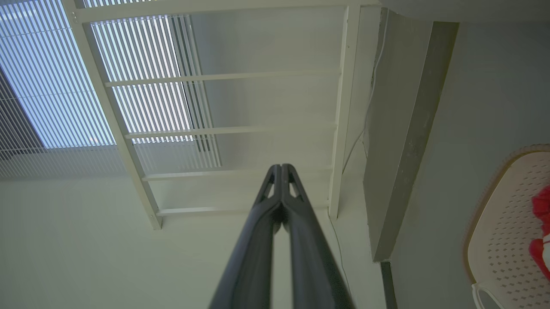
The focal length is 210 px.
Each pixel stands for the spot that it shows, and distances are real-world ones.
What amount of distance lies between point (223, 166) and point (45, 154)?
99.0 centimetres

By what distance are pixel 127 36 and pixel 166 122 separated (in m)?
0.333

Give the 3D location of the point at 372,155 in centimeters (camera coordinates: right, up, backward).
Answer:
(41.6, -0.5, -89.2)

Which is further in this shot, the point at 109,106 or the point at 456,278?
the point at 109,106

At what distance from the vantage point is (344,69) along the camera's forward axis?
0.669 meters

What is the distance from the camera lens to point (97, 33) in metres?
0.674

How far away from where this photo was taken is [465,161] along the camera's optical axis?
51.8cm

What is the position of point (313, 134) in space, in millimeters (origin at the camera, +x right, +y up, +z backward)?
(187, 94, -1026)

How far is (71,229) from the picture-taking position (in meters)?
1.007

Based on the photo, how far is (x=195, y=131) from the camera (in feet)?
2.575

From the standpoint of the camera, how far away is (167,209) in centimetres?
99.2

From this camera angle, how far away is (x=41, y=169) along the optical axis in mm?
1132

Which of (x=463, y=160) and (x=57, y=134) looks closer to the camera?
(x=463, y=160)

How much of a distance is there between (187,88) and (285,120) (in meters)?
0.449

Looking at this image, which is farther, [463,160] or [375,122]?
[375,122]

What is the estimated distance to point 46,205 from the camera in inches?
41.48

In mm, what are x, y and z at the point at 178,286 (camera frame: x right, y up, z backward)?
(-419, -581, -906)

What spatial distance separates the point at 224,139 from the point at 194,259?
22.49 inches

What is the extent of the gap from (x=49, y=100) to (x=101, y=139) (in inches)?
11.51

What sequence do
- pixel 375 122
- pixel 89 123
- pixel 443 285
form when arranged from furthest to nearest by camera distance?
pixel 89 123
pixel 375 122
pixel 443 285

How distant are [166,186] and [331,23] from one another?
1.037 m

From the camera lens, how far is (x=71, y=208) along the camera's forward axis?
1.045 metres

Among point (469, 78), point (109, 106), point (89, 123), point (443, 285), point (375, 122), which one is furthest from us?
point (89, 123)
